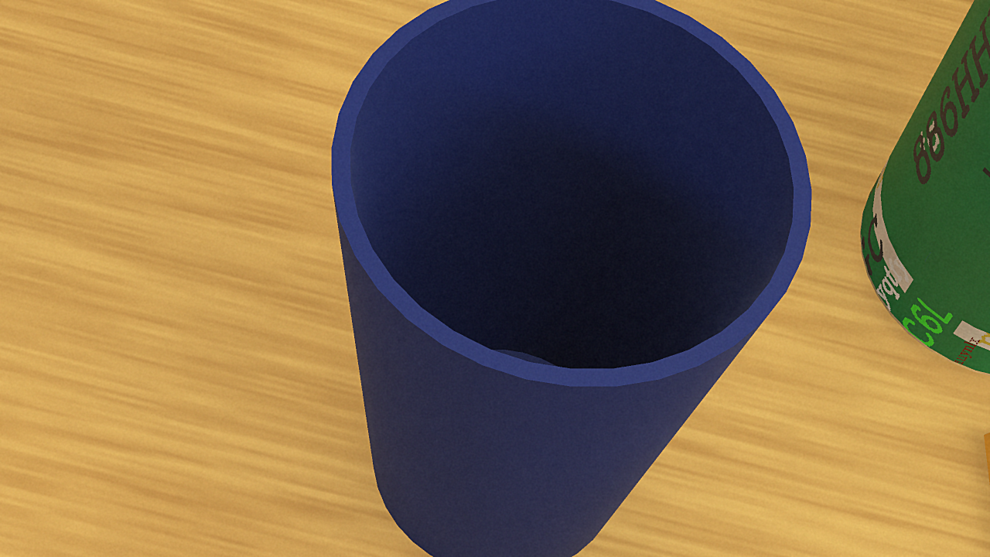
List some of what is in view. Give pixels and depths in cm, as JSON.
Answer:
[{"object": "cup", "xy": [553, 254], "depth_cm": 35.4}]

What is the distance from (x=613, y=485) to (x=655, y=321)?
0.042m

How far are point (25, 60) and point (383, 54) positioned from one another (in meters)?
0.160

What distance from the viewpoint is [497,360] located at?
0.848 ft

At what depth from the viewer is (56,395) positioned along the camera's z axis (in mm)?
371

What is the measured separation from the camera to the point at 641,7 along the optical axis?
295mm

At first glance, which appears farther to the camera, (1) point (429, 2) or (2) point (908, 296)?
(1) point (429, 2)

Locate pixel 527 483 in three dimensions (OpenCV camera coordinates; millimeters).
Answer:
(6, 36, 302)

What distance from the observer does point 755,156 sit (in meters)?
0.294

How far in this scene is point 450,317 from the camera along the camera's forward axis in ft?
1.206

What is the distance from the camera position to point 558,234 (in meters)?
0.348

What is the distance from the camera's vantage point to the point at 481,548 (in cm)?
34.3

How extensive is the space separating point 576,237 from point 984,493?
11.4 centimetres

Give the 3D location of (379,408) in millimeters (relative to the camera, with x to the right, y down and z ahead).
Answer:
(-21, 24, 313)

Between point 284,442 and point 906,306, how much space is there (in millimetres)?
143

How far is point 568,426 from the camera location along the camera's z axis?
27.4 centimetres

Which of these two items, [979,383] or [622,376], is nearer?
[622,376]

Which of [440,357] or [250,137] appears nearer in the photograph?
[440,357]
